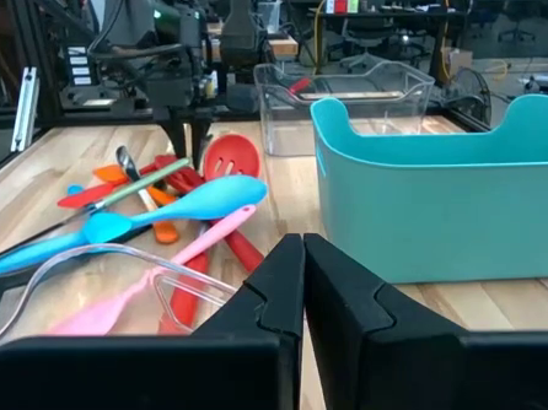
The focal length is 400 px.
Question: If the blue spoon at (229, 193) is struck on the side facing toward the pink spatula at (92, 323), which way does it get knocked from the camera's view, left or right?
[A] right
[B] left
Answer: A

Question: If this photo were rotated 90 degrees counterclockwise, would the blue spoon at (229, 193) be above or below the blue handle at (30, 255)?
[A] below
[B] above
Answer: B

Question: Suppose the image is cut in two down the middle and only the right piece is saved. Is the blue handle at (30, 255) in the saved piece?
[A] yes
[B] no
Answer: B

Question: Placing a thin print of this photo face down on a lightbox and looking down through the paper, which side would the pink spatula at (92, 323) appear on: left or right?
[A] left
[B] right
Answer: B

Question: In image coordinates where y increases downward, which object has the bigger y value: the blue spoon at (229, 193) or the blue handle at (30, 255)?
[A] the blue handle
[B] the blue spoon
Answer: A

